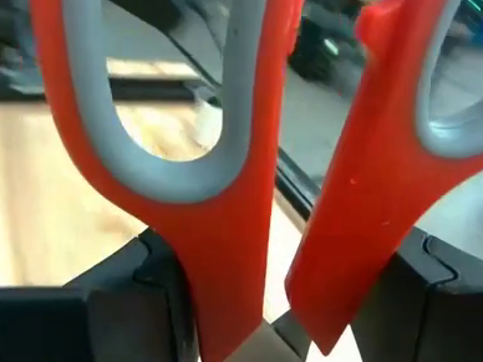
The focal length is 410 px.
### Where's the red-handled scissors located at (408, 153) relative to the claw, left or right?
right

